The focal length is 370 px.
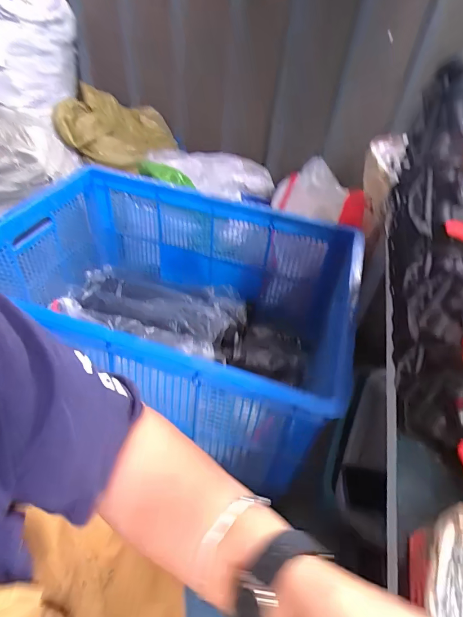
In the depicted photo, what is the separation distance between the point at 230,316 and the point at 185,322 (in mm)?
127

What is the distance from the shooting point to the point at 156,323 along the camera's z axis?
3.401 ft

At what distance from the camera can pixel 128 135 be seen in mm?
1430

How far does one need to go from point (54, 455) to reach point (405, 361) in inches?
15.21

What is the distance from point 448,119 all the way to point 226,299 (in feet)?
2.576

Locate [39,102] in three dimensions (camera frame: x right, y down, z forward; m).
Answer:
(-0.679, -0.731, 1.298)

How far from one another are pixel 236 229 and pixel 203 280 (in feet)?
0.726

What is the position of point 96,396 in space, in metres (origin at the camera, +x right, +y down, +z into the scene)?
(-0.108, 0.070, 0.294)

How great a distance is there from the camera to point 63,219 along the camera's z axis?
3.347ft

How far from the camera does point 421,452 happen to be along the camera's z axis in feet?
1.334

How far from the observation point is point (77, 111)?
1.346m

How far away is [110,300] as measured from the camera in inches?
42.82

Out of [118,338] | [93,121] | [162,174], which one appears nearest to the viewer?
[118,338]

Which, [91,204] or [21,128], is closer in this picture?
[21,128]

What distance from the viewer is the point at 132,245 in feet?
3.738

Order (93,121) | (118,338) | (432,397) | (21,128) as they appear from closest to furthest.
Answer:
(432,397)
(118,338)
(21,128)
(93,121)

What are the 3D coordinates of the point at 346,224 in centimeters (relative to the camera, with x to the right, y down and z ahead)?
(28.5, -20.8, 91.1)

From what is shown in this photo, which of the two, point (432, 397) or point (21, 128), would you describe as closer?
point (432, 397)

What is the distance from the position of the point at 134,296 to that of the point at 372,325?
703 millimetres

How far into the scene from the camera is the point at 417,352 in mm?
432

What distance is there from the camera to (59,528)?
0.396 m

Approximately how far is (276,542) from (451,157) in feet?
1.510

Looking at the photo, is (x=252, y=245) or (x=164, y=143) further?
(x=164, y=143)
